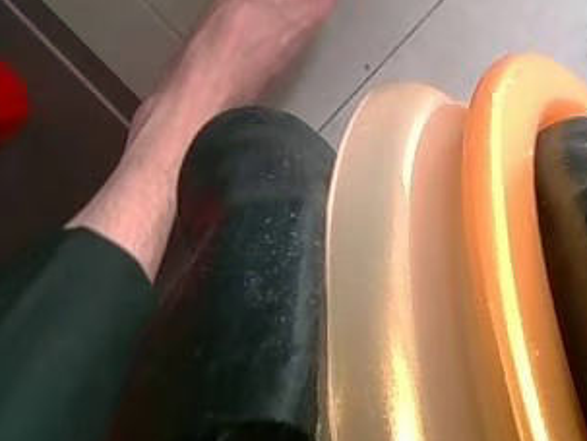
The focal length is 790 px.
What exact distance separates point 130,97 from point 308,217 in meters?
0.688

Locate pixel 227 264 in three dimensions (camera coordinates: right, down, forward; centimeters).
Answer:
(-0.5, 0.4, 6.8)

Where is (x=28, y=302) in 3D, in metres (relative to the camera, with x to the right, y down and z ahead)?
(-0.127, 0.038, 0.400)

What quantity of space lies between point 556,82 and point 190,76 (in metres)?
0.453

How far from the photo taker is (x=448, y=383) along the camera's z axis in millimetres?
65

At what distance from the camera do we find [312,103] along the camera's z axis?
68.9 cm

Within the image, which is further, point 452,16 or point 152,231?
point 452,16

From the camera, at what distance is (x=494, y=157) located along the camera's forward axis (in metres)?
0.076

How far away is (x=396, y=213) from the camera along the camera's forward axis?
0.074 m

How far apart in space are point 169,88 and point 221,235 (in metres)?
0.475

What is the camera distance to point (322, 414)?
0.065 meters

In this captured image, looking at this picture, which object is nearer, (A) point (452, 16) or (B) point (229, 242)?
(B) point (229, 242)

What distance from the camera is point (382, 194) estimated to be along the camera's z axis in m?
0.076

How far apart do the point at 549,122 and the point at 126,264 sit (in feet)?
1.246

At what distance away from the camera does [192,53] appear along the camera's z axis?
1.766 ft

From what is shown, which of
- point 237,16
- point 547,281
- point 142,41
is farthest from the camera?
point 142,41

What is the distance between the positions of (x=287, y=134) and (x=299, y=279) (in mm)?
24

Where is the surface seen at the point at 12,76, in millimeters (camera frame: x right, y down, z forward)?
(-275, -143, 786)

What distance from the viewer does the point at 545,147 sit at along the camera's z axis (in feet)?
0.263

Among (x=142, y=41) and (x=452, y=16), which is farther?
(x=142, y=41)

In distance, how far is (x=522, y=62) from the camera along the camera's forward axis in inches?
3.72

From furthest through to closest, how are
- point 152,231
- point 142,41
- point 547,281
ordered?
1. point 142,41
2. point 152,231
3. point 547,281

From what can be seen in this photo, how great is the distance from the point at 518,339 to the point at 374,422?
13 mm
